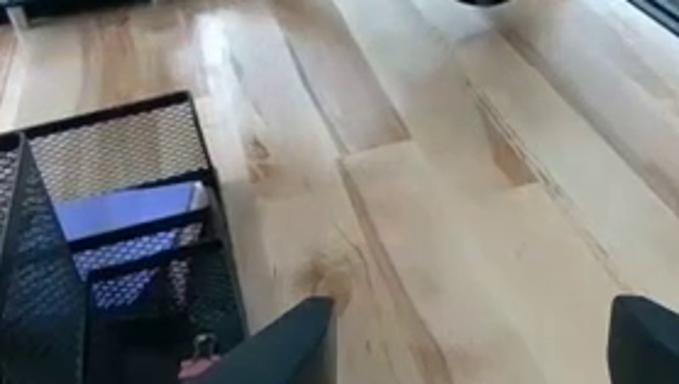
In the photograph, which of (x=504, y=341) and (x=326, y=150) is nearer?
(x=504, y=341)

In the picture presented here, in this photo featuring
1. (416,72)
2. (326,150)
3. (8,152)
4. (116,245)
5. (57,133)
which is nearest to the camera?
(8,152)

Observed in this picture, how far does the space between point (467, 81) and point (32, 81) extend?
11.62 inches

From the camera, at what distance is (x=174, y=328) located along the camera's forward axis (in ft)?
1.036

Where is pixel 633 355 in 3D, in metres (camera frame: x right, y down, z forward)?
(0.037, 0.020, 0.095)

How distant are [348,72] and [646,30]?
19.0 cm

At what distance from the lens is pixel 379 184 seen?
0.393 meters

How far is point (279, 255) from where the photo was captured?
361mm

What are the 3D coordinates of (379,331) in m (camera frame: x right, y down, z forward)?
(0.016, 0.055, 0.311)

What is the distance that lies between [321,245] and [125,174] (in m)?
0.104

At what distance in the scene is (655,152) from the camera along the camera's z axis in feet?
1.239

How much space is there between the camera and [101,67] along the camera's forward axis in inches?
21.93

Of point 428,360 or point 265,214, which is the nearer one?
point 428,360

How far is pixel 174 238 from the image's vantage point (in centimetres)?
33.0

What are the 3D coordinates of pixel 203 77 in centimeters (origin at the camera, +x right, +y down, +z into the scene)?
(-8.6, -7.4, 52.3)

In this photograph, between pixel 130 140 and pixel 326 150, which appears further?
pixel 326 150

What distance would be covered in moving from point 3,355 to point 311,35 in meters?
0.381

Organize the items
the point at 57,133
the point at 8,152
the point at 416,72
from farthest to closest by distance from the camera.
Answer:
the point at 416,72, the point at 57,133, the point at 8,152

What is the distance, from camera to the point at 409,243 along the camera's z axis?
35.2 centimetres

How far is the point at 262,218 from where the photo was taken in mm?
386

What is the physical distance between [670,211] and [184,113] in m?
0.228

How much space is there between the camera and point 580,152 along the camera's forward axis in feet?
1.273

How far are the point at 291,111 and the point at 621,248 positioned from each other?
21.5 cm
